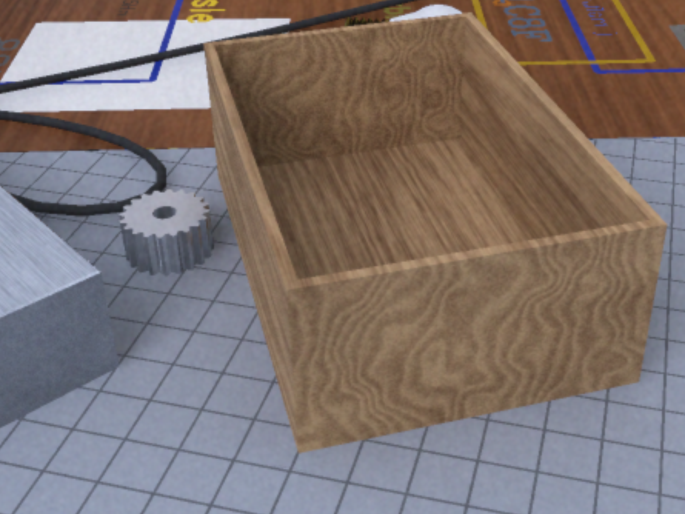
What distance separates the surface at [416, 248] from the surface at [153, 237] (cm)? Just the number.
7.6
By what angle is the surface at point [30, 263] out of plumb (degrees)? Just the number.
90
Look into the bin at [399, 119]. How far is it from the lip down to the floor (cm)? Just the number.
4.5
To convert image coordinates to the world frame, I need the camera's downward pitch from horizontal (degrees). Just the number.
35
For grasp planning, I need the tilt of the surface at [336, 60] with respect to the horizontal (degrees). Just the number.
90
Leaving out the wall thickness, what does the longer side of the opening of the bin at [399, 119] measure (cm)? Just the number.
12.4
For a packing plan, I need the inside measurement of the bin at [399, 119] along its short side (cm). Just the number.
8.1
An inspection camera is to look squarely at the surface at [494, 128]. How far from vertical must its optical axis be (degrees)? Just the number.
90
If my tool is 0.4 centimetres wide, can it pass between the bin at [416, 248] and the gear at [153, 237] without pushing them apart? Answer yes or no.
Yes.
